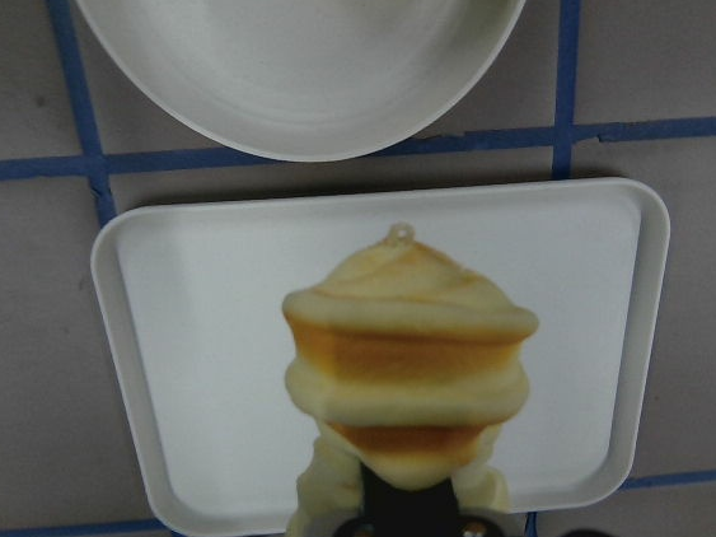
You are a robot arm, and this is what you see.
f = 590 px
**depth of the bread located at x=406, y=362
[centimeters] No need to be exact.**
Around 12 cm.

**What depth does the camera see the white tray located at x=201, y=348 at, in centimeters? No need to be exact.**
34 cm.

**Please report the distance between the lens and the spot at pixel x=176, y=461. [centimeters] No need to be exact.**
I'd estimate 37 cm.

**Report the depth value at the spot at pixel x=639, y=471. [centimeters] No need to be exact.**
39 cm from the camera.

**How much is the distance from the bread located at x=406, y=362 to the white tray located at x=201, y=348, in centimeters? No need to be exact.**
approx 24 cm

**I need the actual distance from the spot at pixel x=176, y=461 to the spot at pixel x=655, y=126, not the on-screen one. [centimeters] No need to be exact.**
Around 33 cm, point to point.

